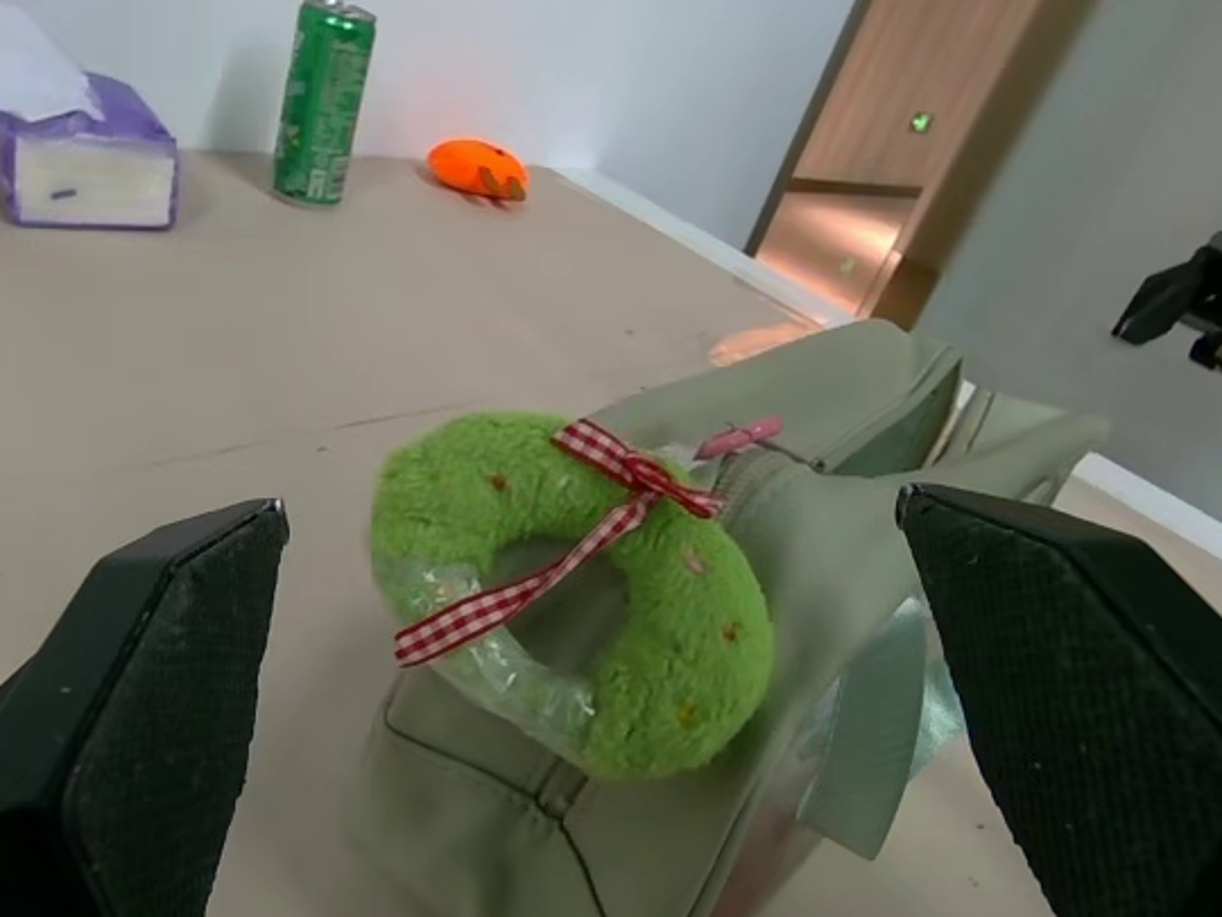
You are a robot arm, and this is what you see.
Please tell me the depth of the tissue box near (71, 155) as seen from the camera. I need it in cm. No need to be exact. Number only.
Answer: 51
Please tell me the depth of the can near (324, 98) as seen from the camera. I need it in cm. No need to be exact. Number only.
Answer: 63
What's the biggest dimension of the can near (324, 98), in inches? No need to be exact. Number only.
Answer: 6
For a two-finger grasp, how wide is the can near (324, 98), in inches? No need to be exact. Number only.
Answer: 2
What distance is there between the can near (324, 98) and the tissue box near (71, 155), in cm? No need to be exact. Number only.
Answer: 19
